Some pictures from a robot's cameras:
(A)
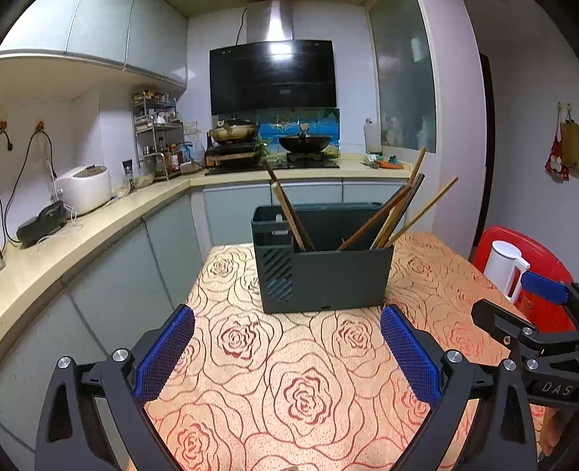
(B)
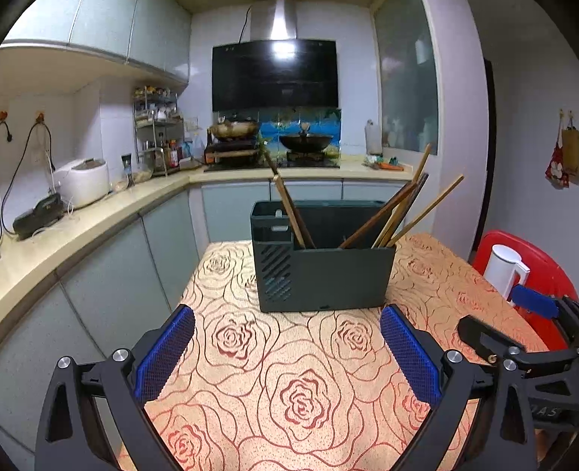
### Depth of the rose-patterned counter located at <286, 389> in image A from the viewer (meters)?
0.24 meters

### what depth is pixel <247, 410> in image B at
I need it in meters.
0.20 meters

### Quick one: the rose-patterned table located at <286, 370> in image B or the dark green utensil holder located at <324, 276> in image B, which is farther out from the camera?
the dark green utensil holder

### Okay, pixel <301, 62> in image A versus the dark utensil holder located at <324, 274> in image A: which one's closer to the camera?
the dark utensil holder located at <324, 274> in image A

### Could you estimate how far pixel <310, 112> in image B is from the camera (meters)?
1.47 meters

